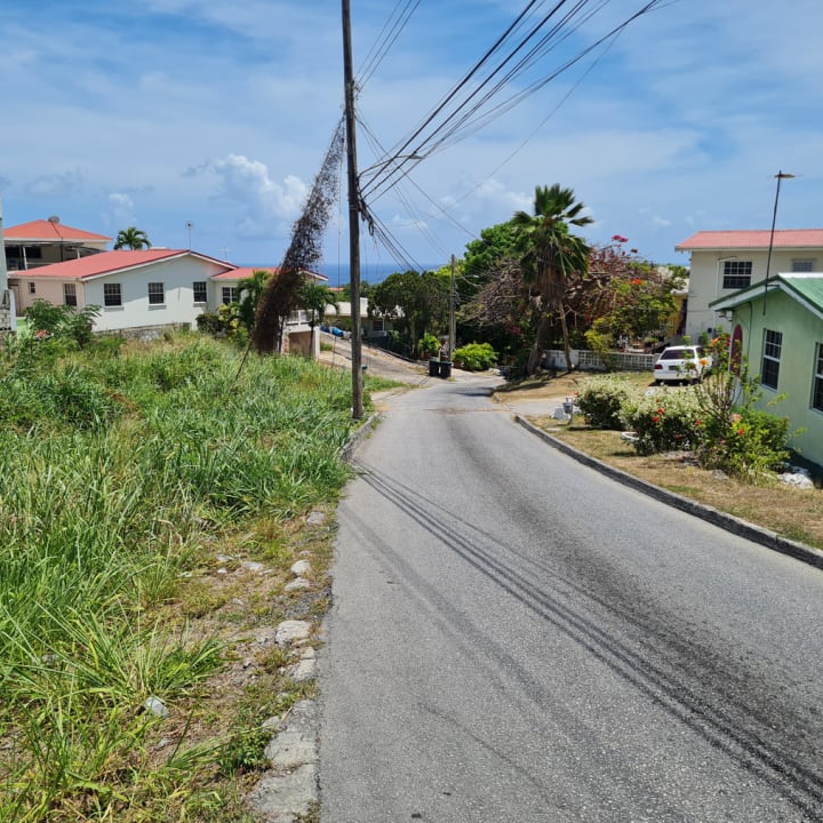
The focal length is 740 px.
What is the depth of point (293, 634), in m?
6.941
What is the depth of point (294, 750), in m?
4.973
